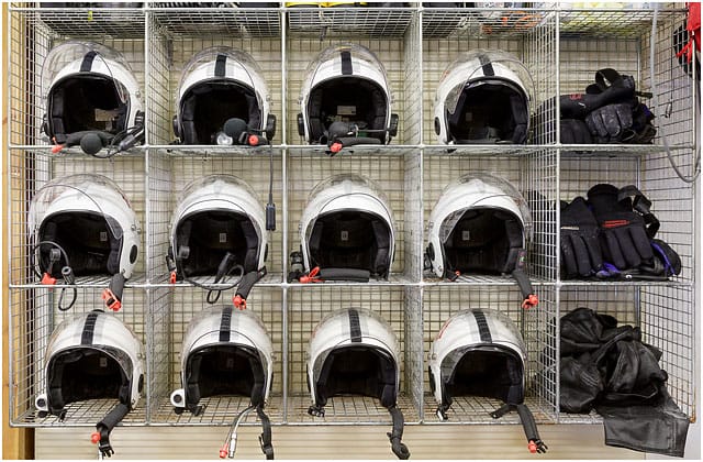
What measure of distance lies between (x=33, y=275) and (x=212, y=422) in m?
1.14

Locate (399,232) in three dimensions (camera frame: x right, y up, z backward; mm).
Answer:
(258, -9, -2918)

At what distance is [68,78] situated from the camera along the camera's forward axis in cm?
238

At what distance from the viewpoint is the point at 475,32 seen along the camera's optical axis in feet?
9.30

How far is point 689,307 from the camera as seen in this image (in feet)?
8.48

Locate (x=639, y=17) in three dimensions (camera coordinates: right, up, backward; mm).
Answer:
(1373, 1018, -2574)

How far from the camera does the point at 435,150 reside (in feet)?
8.24

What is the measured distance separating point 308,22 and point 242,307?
1419mm

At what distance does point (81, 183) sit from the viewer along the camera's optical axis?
8.06 feet

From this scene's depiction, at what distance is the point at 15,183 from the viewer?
267 cm

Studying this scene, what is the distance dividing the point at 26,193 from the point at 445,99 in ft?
7.01

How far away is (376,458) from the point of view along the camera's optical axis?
2857mm

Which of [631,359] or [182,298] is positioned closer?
[631,359]

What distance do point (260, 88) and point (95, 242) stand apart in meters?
1.06

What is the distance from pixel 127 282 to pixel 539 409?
2.01m

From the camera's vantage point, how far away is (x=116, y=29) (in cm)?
272

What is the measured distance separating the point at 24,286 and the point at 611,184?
2.91 metres

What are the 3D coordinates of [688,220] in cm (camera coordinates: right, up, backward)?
(165, 5, -265)

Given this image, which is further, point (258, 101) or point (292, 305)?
point (292, 305)

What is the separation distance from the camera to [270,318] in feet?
9.52
